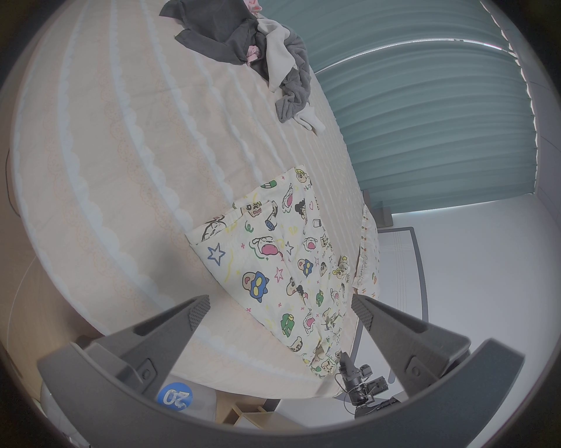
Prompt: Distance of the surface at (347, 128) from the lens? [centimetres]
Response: 120.0

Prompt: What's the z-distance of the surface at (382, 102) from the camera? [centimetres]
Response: 91.2

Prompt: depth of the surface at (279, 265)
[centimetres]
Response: 25.8

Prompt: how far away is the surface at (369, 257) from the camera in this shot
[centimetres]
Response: 80.2

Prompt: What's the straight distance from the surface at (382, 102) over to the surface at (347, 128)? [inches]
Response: 15.8

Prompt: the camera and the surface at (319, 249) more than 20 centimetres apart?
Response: Yes.

